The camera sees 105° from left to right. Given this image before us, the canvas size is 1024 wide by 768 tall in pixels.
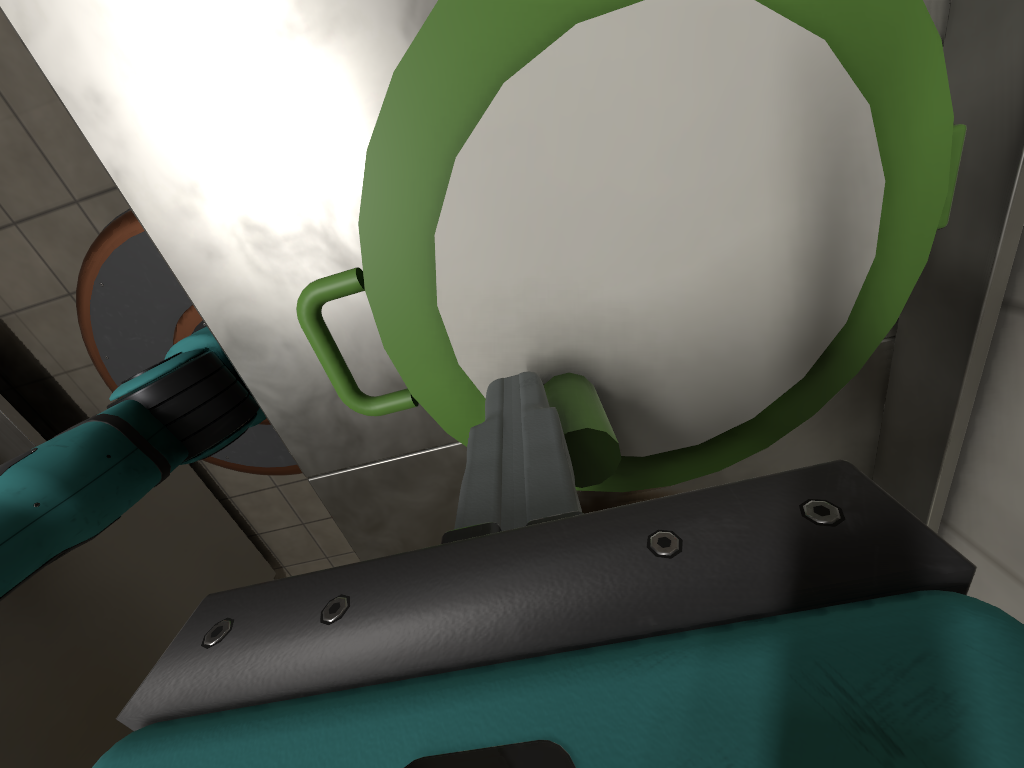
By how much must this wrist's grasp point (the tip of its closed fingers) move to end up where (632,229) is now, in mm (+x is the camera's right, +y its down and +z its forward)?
(42, -62, -6)

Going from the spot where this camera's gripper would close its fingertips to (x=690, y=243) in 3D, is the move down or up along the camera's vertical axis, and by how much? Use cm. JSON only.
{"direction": "up", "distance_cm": 5.8}

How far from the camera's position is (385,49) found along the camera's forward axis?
0.804 feet

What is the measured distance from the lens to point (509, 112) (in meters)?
0.13

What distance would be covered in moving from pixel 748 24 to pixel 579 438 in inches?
5.43

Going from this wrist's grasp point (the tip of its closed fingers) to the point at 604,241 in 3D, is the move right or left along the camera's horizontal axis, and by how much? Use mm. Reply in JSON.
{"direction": "right", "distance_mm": 32}

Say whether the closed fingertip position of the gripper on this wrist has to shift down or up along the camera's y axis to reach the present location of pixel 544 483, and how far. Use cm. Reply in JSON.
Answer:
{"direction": "down", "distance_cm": 1.8}

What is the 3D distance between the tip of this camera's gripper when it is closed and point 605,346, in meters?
0.04

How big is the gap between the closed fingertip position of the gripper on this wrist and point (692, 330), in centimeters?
7.8

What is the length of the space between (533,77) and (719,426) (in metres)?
0.16

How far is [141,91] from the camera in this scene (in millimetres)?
253

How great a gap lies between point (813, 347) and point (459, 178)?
160mm

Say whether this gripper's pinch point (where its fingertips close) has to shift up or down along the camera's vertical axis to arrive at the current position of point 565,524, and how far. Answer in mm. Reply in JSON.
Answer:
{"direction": "down", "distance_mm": 17}

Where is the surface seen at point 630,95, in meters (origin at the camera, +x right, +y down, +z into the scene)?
(0.038, -0.093, 0.129)

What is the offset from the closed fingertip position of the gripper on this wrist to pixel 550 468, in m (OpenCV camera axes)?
(0.007, 0.015, -0.058)

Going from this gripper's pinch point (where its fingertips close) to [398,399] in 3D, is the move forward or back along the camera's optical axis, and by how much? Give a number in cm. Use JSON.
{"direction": "forward", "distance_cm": 4.0}

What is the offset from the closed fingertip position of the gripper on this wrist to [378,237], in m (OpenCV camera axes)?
(-0.055, -0.063, 0.004)

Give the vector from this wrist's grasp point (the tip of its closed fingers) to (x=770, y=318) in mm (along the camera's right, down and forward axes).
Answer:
(103, -32, 10)

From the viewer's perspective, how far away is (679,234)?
0.485ft

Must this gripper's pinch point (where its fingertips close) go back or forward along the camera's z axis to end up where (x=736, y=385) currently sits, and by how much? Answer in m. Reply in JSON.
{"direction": "forward", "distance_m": 0.024}
